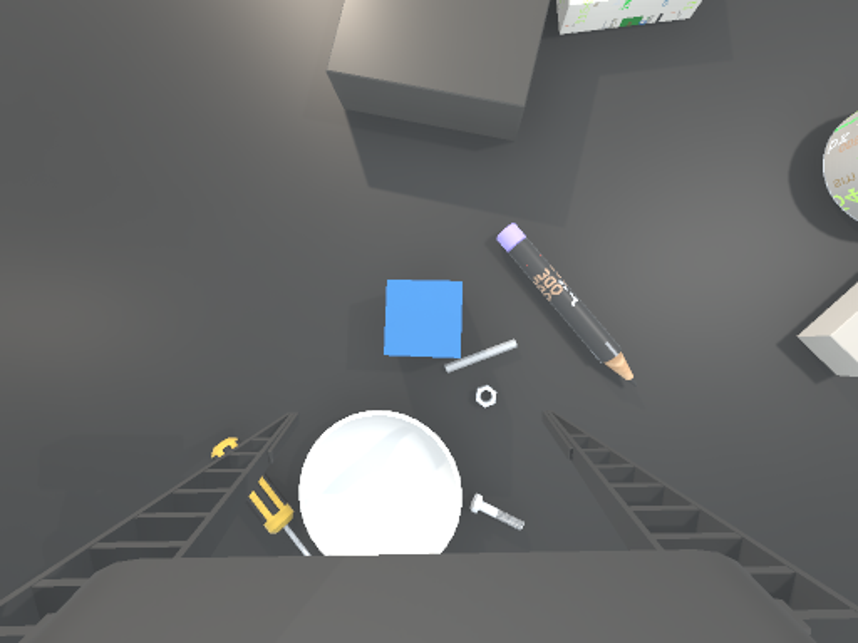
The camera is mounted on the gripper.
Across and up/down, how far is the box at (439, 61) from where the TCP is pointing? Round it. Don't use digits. right by one centimetre; up by eighteen centimetres
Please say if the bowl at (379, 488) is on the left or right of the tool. left
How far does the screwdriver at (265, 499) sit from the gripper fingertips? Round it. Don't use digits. sixteen centimetres
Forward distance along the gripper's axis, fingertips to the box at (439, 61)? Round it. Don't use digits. twelve centimetres
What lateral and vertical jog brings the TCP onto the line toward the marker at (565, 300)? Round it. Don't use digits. right by nine centimetres; up by three centimetres
